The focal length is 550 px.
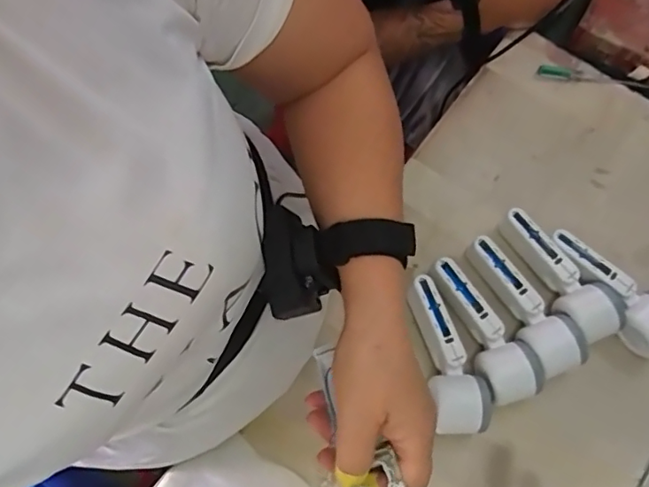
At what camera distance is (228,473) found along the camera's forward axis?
583 mm

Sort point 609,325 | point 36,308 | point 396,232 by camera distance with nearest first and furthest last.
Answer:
point 36,308
point 396,232
point 609,325

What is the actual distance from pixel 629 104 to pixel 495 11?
201 millimetres

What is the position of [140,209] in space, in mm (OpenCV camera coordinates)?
(-79, -15, 237)

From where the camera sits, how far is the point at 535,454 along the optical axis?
0.58 metres

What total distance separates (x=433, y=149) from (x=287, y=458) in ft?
1.31

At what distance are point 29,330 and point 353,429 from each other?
0.18 metres

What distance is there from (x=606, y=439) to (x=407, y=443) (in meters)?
0.37

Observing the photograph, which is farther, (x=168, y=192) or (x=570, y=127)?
(x=570, y=127)

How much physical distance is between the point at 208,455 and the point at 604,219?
525 mm

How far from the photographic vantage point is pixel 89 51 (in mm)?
207

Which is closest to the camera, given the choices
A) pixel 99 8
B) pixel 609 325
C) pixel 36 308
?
pixel 99 8

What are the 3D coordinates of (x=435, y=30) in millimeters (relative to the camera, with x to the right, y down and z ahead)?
(137, -263, 685)

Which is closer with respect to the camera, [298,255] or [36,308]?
[36,308]

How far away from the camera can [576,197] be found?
0.66m

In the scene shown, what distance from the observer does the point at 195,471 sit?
22.97 inches

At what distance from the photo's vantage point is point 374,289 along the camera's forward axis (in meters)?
0.34

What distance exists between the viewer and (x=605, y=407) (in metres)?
0.59

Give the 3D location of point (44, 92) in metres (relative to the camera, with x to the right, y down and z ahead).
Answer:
(-0.101, -0.054, 0.199)

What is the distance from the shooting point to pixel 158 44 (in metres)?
0.22

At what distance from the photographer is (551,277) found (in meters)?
0.61

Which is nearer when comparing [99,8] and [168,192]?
[99,8]

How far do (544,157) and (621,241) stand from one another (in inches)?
5.20
